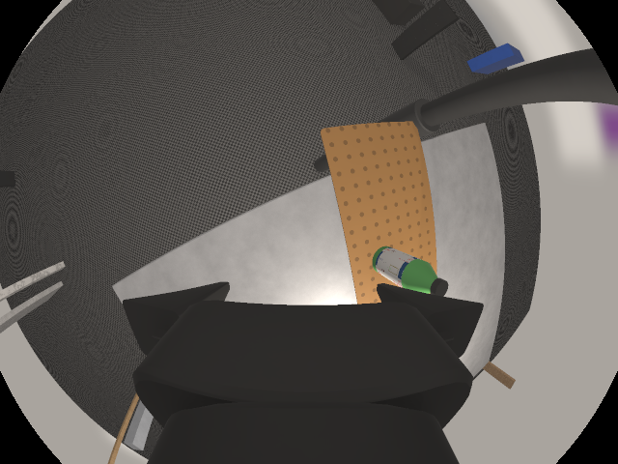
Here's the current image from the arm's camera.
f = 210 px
Q: I'm trying to figure out how much farther back point (333, 280) is than the bottle @ (407, 272). Any idea, in cm?
A: About 10.1 centimeters
Q: Straight-line distance, the bottle @ (407, 272) to point (147, 345), in cm?
A: About 34.5 centimeters
Q: Tell me the distance from the camera to point (124, 379). [cm]
A: About 114.0 centimeters
Q: Depth check: is point (147, 345) in front of point (266, 265) from the camera's point of view? Reply YES or NO.
A: YES
Q: For this image, determine the depth of point (329, 217). [cm]
A: About 39.5 centimeters
Q: What is the distance between the camera and point (128, 388), in cm?
A: About 116.0 centimeters
Q: Quick check: how far is point (266, 265) from point (222, 132), in cm?
A: About 108.4 centimeters
